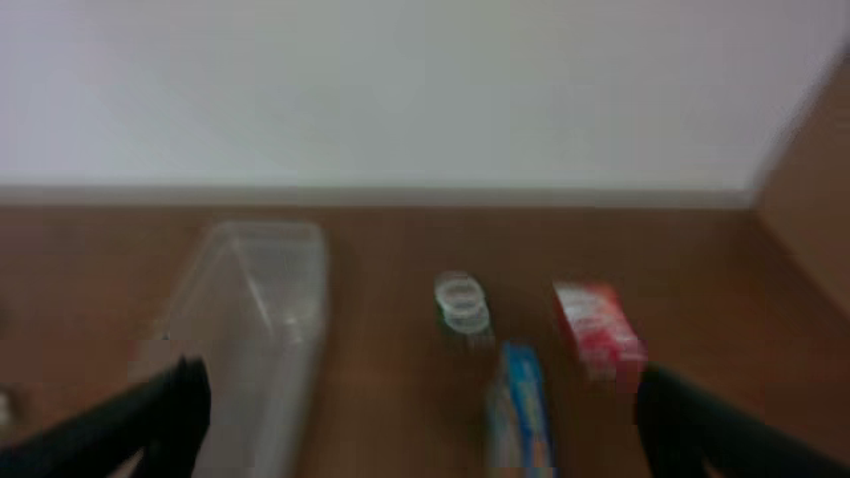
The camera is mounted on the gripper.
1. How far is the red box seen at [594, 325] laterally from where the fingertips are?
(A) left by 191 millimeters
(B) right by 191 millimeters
B
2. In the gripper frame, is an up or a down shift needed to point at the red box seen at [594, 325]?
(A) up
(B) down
B
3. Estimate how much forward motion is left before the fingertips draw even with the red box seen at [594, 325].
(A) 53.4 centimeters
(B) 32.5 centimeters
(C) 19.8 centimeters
B
